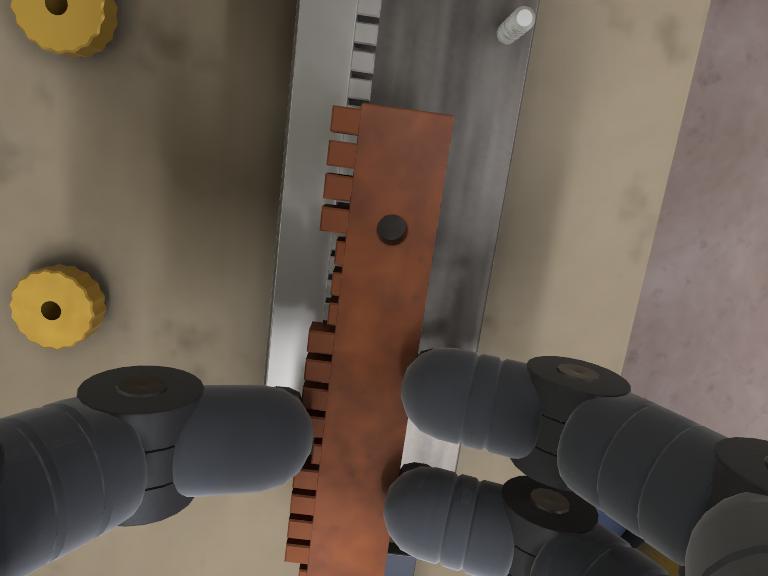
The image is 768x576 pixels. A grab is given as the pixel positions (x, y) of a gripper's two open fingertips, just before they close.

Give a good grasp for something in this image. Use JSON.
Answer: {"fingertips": [[28, 236], [107, 362]]}

